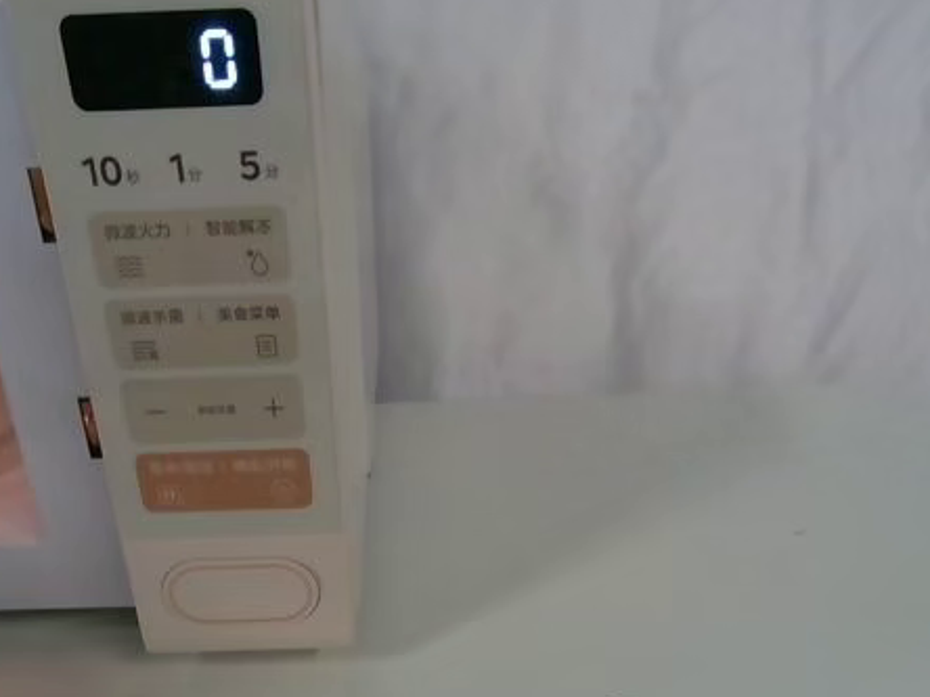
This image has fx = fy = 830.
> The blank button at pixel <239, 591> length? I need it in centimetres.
About 5.7 cm.
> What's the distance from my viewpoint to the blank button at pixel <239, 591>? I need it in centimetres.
About 30.1 cm.
